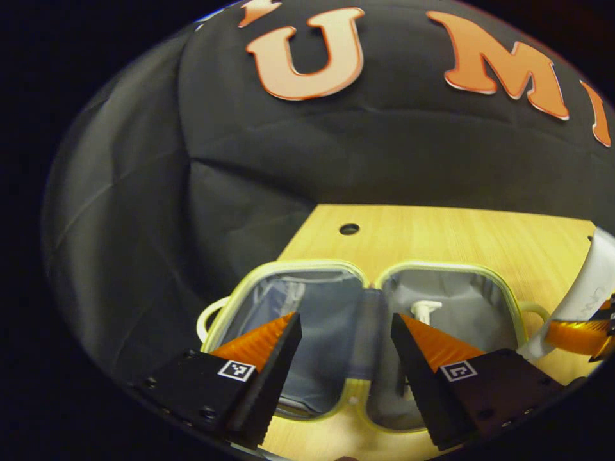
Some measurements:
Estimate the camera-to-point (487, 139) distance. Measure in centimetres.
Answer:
approximately 29.3 cm
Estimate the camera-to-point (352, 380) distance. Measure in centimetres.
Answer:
approximately 16.7 cm
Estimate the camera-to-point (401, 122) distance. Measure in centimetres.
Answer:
approximately 37.2 cm
